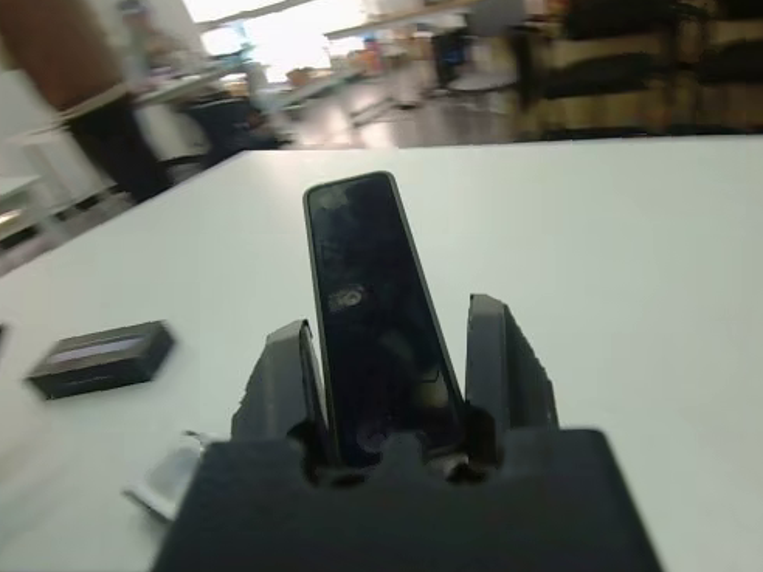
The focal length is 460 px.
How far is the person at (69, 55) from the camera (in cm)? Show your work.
Real size ≈ 36.0 cm
Endpoints: (28, 80), (105, 34)
Apparent size = √((105 − 28)² + (80 − 34)²) = 90 px
Distance = focal length × real size ÷ apparent size = 460 × 36.0 ÷ 90 = 184.0 cm
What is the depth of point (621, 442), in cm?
24.1
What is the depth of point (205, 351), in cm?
40.3
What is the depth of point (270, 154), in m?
0.908
